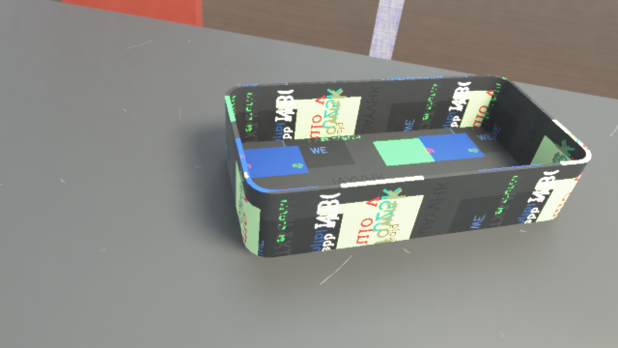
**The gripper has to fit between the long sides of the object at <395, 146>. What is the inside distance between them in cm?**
8.0

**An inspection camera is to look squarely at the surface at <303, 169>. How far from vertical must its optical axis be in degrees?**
0

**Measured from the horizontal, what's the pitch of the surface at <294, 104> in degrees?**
90

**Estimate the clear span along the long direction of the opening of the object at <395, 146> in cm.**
16.2

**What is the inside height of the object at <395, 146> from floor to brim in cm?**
3.5

